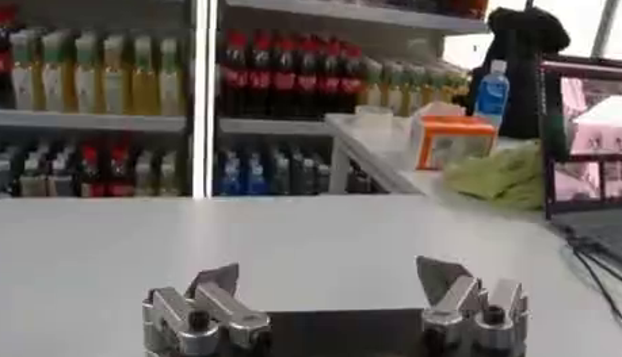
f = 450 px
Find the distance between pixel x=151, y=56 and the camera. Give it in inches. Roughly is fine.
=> That's 49 in.
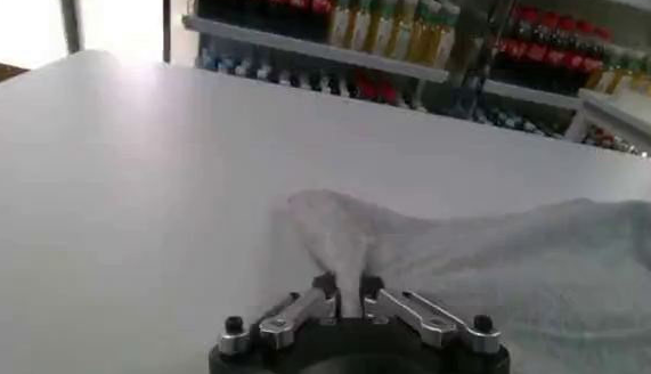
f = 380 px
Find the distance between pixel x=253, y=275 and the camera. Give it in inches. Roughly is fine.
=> That's 9 in.
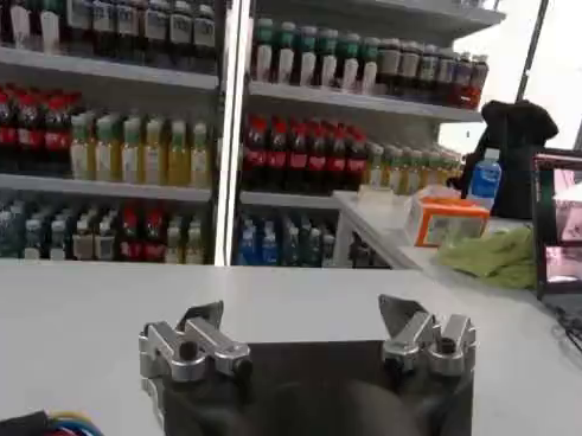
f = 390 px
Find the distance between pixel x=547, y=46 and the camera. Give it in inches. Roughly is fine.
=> That's 79 in.
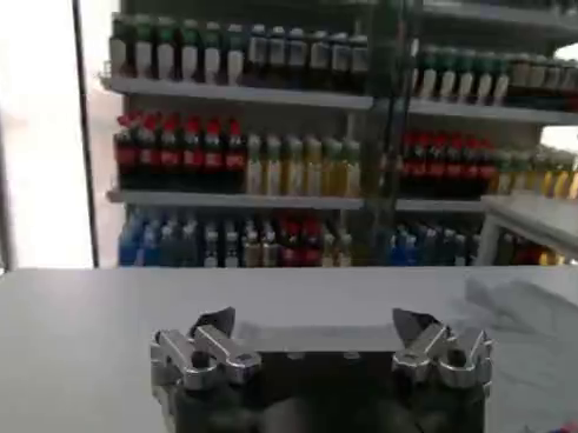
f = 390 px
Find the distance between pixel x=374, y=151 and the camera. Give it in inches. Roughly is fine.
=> That's 53 in.
